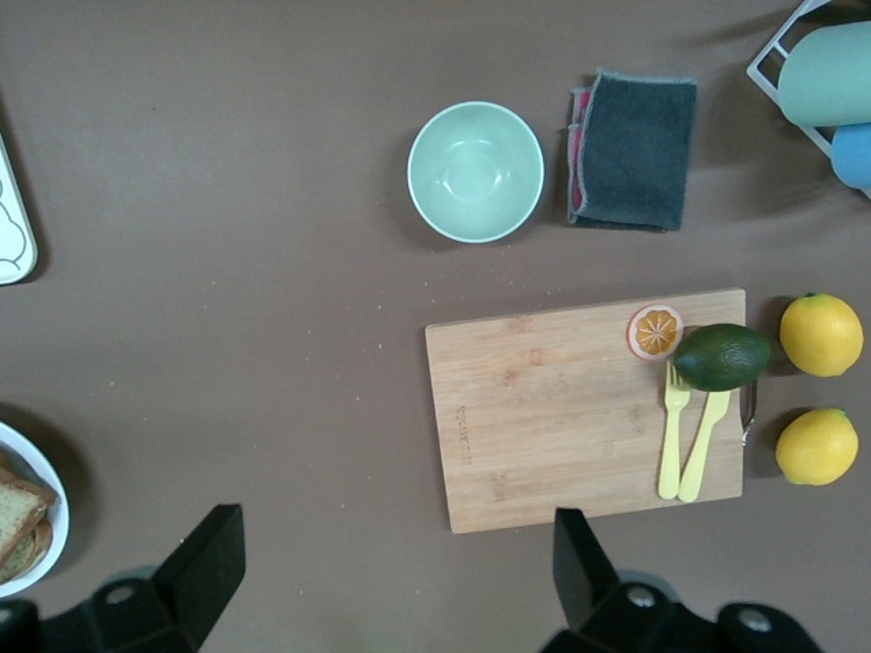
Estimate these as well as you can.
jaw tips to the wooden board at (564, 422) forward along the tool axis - 38.7 centimetres.
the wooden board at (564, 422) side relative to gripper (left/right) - Right.
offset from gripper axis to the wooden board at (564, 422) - Right by 14.8 centimetres, then down by 8.5 centimetres.
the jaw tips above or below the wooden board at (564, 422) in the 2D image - Below.
